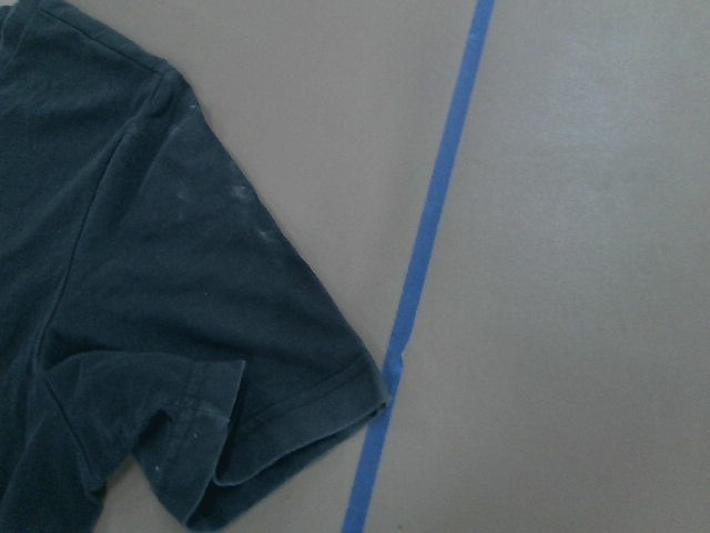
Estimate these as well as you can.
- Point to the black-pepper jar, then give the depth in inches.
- no black-pepper jar visible
- closer to camera: the spot at (222, 133) or the spot at (327, 424)?
- the spot at (327, 424)
- For the log: distance between the spot at (275, 259) and the spot at (581, 161), in inches?
- 6.6 inches
